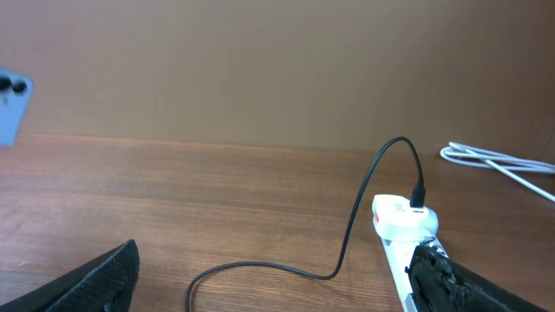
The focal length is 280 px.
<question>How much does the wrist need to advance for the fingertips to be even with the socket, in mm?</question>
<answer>176 mm</answer>
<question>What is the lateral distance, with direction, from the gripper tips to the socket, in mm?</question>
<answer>Left by 229 mm</answer>
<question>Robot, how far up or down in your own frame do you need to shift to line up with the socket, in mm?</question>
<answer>Up by 27 mm</answer>
